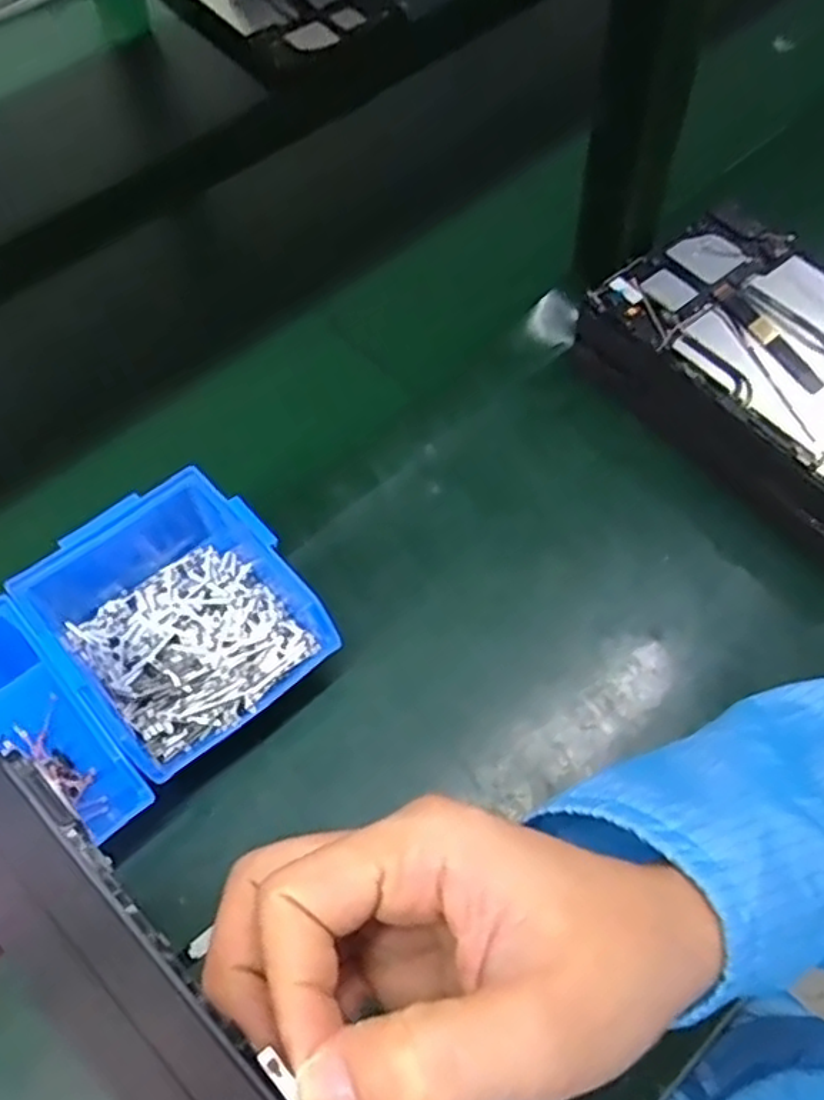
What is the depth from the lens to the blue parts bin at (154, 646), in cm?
45.6
